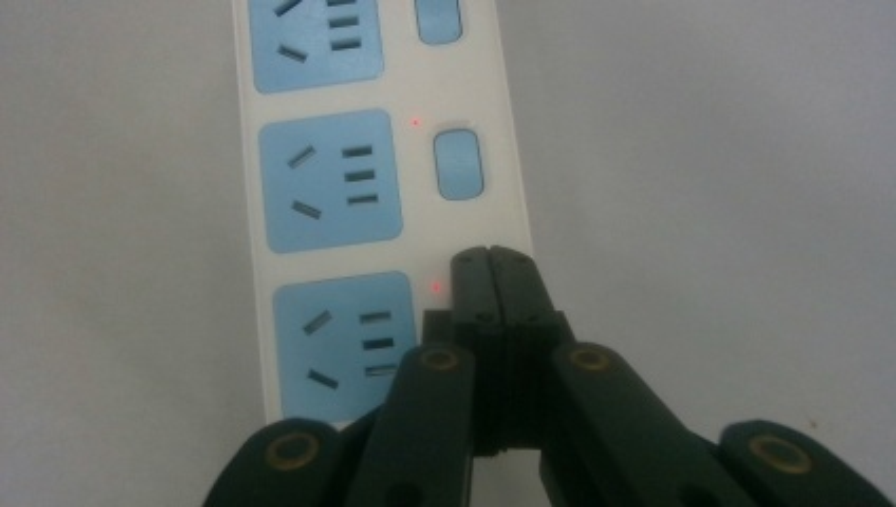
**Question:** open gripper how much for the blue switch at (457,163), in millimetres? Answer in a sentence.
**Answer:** The real-world width of the blue switch at (457,163) is close to 11 mm.

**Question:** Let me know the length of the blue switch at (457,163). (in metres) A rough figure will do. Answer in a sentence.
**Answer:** The real-world length of the blue switch at (457,163) comes to approximately 0.02 m.

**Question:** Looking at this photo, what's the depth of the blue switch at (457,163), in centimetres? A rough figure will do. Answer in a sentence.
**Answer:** Relative to the camera, the blue switch at (457,163) sits at a depth of 12 cm.

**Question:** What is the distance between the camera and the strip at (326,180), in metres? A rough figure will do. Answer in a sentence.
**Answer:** The strip at (326,180) appears at a camera distance of 0.12 m.

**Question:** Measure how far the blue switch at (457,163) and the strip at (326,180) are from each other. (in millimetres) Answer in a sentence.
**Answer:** The real-world distance between the blue switch at (457,163) and the strip at (326,180) is approximately 33 mm.

